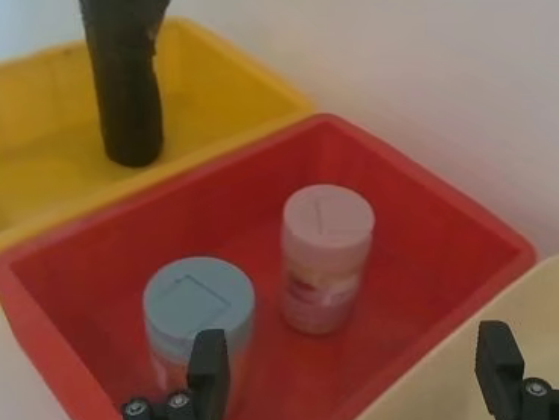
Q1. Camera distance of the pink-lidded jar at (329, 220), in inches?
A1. 12.6 inches

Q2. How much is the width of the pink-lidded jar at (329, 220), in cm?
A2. 4.4 centimeters

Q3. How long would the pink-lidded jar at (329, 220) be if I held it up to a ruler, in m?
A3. 0.090 meters

